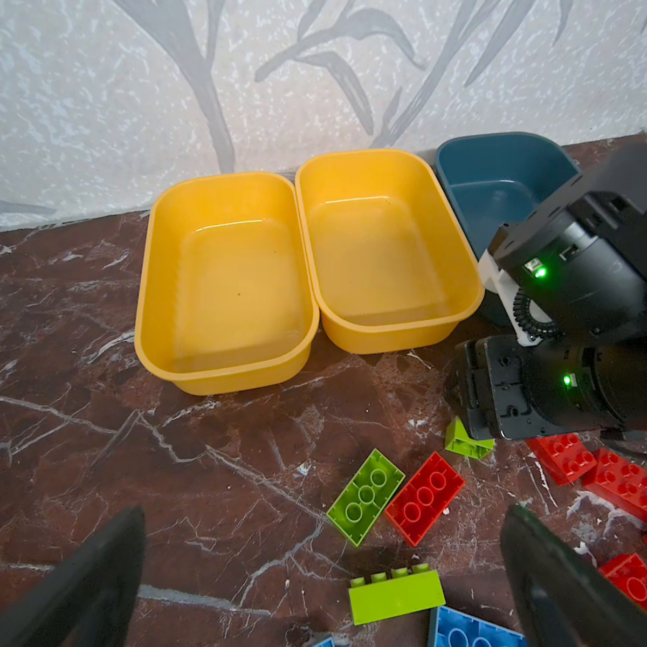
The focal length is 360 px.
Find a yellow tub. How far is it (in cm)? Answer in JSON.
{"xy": [394, 275], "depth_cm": 42.7}
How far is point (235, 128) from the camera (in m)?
0.471
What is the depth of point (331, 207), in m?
0.481
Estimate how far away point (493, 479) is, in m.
0.316
